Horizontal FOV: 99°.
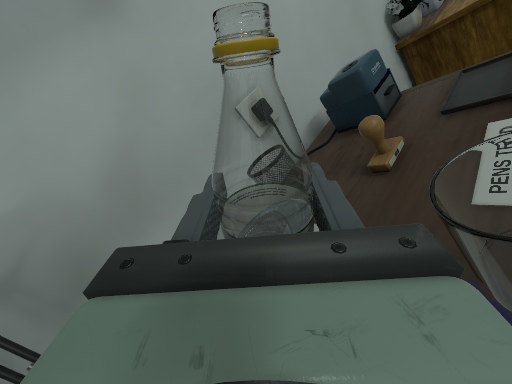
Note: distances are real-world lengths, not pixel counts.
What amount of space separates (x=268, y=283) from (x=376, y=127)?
0.298 meters

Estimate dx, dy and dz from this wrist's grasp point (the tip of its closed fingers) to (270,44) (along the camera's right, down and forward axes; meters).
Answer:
(0.000, -0.050, -0.076)

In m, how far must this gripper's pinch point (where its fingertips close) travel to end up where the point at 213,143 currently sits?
0.313

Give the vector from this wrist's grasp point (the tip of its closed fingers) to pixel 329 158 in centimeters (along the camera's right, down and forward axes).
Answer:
(14.5, -5.9, 28.2)

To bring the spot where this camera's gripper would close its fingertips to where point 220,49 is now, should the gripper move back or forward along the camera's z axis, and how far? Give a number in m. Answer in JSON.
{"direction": "back", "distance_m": 0.075}

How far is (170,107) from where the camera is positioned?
0.406m

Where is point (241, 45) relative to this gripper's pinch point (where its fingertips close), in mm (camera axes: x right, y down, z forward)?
(-12, -47, -79)

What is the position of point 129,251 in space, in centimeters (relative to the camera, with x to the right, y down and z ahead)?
(-4.7, 2.2, 8.0)

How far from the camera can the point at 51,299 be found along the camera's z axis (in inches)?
12.71

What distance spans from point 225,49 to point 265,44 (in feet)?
0.053

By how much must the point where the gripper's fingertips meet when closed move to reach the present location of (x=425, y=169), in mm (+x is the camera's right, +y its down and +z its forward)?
(204, -18, 106)

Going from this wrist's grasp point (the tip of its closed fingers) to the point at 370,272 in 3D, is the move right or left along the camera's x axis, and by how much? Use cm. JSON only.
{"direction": "right", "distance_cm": 2.5}

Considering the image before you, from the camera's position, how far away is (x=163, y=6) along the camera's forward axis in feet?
1.310

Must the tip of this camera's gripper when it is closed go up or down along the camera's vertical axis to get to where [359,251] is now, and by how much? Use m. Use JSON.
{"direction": "down", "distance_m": 0.028}

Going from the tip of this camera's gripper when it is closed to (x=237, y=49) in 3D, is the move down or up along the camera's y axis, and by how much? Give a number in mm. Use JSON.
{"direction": "up", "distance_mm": 46}

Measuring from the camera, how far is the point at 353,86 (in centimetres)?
39.6

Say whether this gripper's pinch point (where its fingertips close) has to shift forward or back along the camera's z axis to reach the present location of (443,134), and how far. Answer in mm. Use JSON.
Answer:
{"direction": "forward", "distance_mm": 127}

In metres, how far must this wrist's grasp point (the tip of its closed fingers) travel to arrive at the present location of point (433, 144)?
0.268

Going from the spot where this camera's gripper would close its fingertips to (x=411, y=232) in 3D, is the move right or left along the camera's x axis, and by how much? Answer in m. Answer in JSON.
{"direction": "right", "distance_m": 0.044}
